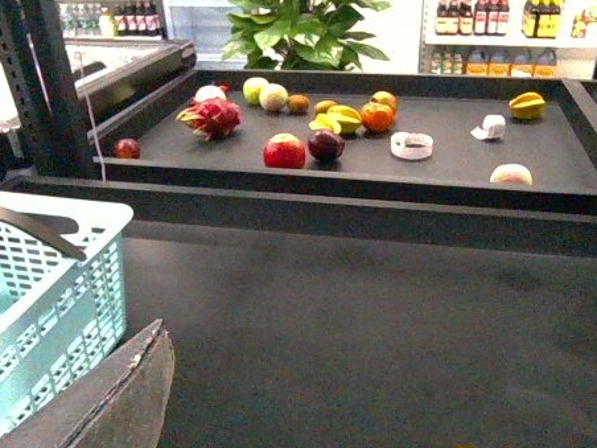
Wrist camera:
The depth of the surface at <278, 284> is 33 inches.
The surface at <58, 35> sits 37 inches from the camera.
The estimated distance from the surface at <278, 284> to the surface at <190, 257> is 7 inches.
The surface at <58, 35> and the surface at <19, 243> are 17 inches apart.
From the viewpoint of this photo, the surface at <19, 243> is 27 inches away.
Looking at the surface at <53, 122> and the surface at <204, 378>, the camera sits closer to the surface at <204, 378>.
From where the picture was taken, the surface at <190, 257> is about 36 inches away.
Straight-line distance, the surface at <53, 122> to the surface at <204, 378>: 23 inches.
